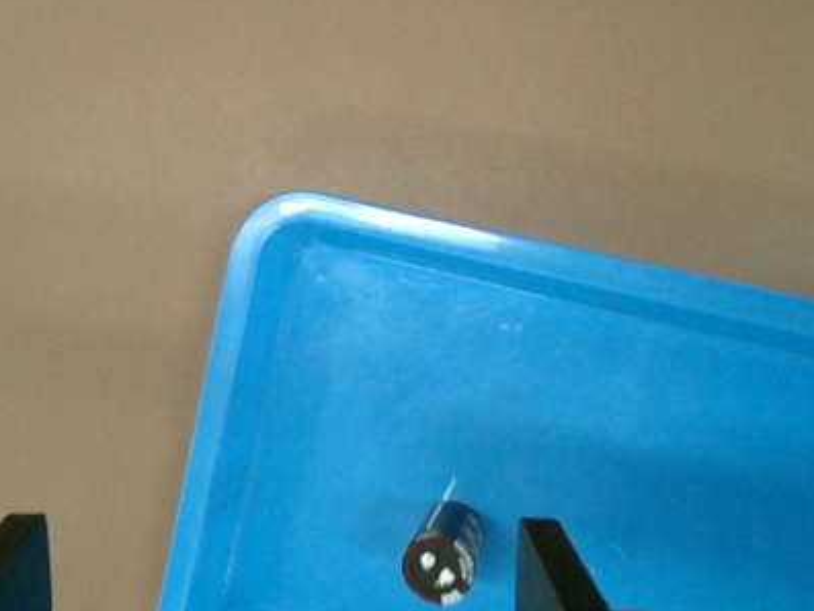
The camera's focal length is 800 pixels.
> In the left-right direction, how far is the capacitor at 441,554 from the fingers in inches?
From here, 2 inches right.
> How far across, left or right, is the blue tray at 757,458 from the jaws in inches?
Approximately 7 inches right.
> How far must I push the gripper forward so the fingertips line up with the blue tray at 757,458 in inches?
The blue tray at 757,458: 7 inches.
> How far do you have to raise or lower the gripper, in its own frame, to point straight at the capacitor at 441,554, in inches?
Move 3 inches down.
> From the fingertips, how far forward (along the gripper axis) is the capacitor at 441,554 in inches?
Roughly 6 inches.
